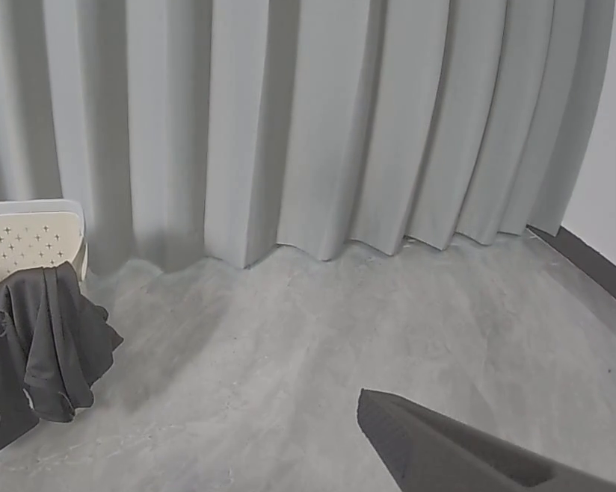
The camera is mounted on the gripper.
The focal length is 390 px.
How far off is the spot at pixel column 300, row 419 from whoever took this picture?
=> 749 mm
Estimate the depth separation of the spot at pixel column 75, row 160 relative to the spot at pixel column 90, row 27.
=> 150 mm
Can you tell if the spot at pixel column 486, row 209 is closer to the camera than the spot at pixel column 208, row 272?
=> No
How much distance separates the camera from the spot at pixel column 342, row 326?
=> 1000 mm
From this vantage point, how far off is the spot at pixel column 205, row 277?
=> 1073 mm
